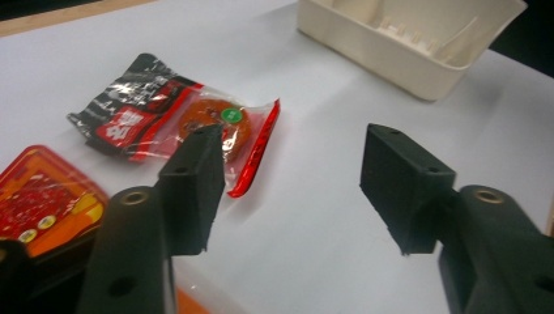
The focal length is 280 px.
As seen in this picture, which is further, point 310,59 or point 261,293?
point 310,59

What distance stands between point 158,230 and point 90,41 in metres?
0.338

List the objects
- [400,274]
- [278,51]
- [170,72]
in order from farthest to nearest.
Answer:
[278,51]
[170,72]
[400,274]

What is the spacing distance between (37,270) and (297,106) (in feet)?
0.834

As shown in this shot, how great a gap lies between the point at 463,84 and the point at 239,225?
35.2 centimetres

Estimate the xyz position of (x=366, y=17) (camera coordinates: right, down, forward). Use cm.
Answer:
(13.5, -20.6, 41.9)

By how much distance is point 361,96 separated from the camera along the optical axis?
12.60 inches

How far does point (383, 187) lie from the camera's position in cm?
9.1

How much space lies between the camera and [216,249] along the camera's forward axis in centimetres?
18.7

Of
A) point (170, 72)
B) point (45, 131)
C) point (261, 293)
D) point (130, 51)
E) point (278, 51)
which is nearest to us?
point (261, 293)

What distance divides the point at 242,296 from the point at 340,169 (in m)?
0.131

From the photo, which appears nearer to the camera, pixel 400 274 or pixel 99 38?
pixel 400 274

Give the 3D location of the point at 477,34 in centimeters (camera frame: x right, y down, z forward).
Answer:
(25.5, -15.4, 35.4)

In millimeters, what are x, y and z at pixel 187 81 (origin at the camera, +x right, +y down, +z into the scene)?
(-87, -74, 278)

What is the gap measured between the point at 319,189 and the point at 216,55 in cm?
20.3

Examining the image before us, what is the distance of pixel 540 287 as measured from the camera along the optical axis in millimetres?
49

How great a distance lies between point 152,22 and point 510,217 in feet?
1.310

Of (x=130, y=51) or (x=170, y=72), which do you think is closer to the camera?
(x=170, y=72)

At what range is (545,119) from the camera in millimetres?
346

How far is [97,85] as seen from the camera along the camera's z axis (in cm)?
26.8

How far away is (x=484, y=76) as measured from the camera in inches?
15.41

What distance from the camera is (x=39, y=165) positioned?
0.191m

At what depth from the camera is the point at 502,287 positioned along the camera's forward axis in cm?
4.8
